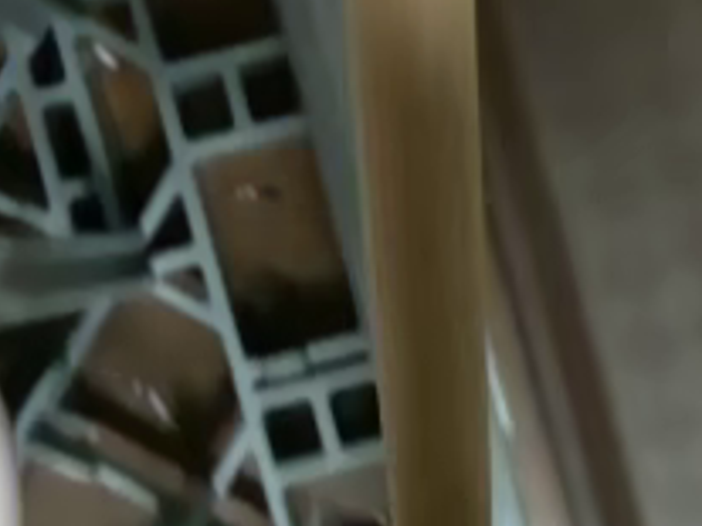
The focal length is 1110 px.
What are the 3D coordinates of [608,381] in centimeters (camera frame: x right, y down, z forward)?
(5.6, 2.5, 23.2)

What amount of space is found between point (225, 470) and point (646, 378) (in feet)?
0.30

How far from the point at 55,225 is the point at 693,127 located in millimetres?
132

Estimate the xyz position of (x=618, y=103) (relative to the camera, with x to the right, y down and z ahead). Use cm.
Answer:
(5.7, -3.4, 23.0)

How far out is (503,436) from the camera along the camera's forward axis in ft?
0.76

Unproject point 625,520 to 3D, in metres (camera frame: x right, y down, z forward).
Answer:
(0.060, 0.056, 0.233)

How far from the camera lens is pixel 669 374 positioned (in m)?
0.23

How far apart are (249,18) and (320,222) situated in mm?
44

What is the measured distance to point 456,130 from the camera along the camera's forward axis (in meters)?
0.07

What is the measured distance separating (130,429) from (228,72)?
0.08 meters

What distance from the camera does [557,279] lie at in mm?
231

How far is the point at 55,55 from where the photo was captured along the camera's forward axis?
0.22 meters

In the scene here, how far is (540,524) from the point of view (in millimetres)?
232

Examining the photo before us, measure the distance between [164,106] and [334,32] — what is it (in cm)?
3.7

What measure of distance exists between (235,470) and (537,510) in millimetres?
64

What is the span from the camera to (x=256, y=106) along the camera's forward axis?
22.3 cm

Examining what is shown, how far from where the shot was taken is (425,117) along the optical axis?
0.224ft

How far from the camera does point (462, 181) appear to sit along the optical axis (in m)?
0.07
